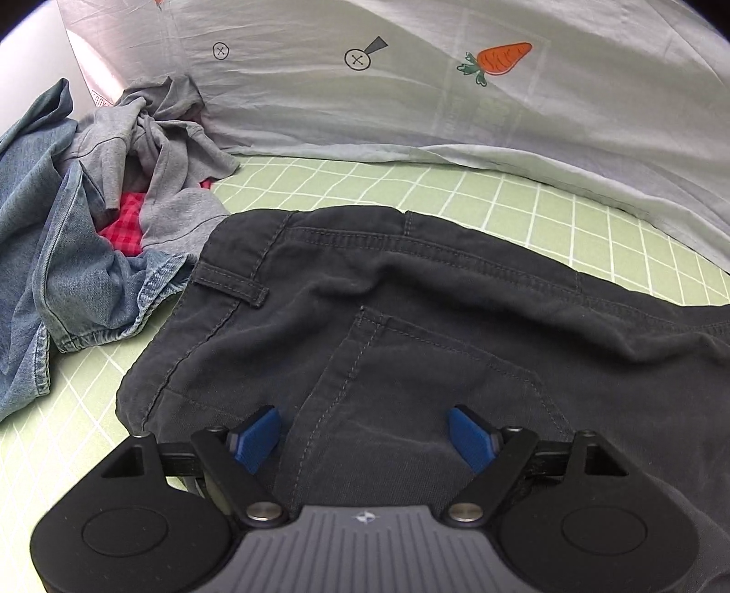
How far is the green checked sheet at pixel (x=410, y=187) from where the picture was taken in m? 0.295 m
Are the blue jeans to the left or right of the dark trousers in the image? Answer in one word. Left
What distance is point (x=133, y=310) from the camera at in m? 0.225 m
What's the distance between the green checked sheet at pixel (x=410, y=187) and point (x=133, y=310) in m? 0.265 m
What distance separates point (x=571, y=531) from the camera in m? 0.047 m
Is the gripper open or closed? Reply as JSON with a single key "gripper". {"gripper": "open"}
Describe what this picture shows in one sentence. A gripper with blue-tipped fingers is over a dark garment lying on a green surface with white grid lines, with more clothes piled to the left and a pale sheet with a carrot print behind.
